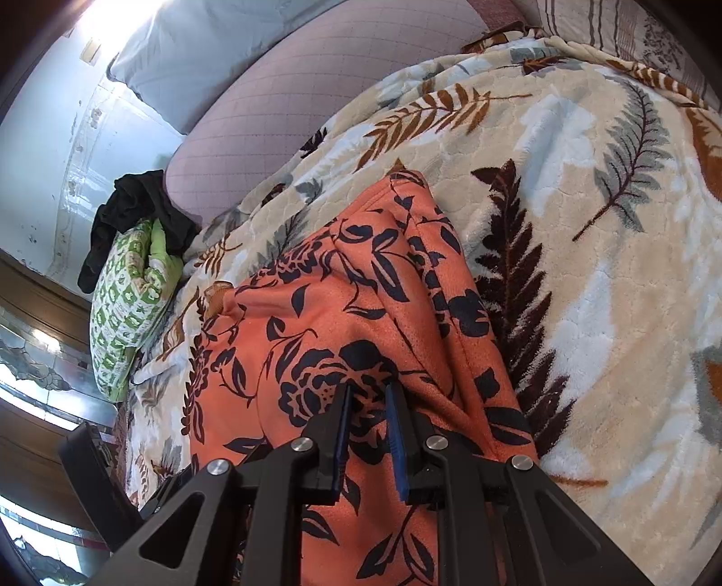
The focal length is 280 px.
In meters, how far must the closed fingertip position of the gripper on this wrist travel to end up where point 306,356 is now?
0.04

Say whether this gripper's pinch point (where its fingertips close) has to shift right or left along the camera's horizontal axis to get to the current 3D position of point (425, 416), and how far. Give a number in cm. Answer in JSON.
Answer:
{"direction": "right", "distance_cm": 2.0}

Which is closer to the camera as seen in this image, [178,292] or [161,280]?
[161,280]

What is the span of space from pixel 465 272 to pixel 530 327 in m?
0.05

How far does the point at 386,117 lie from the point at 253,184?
0.24 metres

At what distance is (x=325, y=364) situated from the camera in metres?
0.13

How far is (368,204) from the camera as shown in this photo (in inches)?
7.12

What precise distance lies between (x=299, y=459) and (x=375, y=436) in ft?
0.15

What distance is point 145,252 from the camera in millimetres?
448

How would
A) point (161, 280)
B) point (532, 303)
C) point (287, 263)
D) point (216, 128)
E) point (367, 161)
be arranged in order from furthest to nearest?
point (161, 280)
point (216, 128)
point (367, 161)
point (287, 263)
point (532, 303)

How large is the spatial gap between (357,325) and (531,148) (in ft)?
0.58

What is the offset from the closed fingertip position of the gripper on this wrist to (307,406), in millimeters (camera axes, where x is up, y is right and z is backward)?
(-9, -31, -4)

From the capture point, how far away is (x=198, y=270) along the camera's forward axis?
433 millimetres

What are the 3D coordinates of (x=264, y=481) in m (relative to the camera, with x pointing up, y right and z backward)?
(-0.043, -0.027, -0.060)

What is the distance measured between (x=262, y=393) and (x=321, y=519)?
83mm

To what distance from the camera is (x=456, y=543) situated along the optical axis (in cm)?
4.1

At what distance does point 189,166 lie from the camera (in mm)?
371

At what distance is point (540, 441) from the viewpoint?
101 mm

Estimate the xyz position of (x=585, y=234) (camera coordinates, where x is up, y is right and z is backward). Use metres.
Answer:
(0.048, 0.127, -0.118)

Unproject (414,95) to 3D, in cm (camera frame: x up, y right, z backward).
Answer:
(28.4, 6.1, -26.7)

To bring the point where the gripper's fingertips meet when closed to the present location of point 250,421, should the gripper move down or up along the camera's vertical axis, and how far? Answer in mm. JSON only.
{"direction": "down", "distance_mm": 30}

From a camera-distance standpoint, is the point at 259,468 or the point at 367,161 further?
the point at 367,161

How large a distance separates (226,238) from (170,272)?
0.15m

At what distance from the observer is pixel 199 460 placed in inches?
6.19

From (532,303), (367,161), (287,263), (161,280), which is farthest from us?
(161,280)

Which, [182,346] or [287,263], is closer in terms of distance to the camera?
[287,263]

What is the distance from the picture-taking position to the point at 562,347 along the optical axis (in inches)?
4.39
